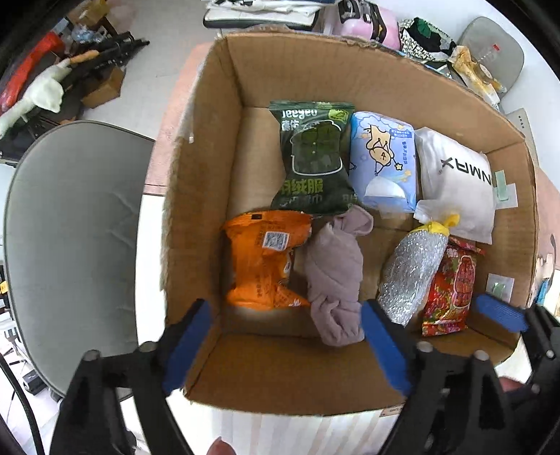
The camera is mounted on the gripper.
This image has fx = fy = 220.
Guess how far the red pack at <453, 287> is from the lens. 6.7 inches, roughly.
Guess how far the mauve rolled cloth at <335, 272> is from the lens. 6.6 inches, roughly.
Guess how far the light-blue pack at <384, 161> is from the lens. 7.4 inches, roughly.
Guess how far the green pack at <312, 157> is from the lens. 6.6 inches, roughly.
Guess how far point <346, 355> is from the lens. 6.7 inches, roughly.
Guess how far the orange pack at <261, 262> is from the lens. 6.0 inches, roughly.
